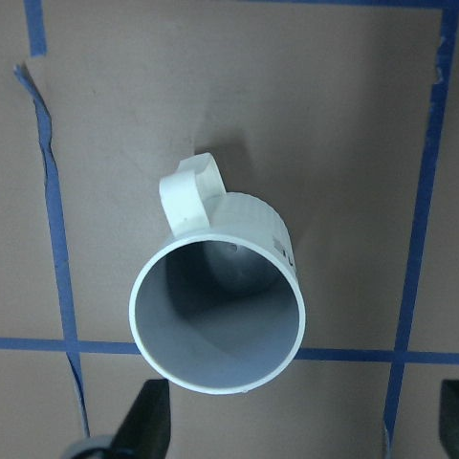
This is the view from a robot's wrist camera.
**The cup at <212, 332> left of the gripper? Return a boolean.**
True

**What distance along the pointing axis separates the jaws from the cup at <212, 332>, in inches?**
3.2 in more.

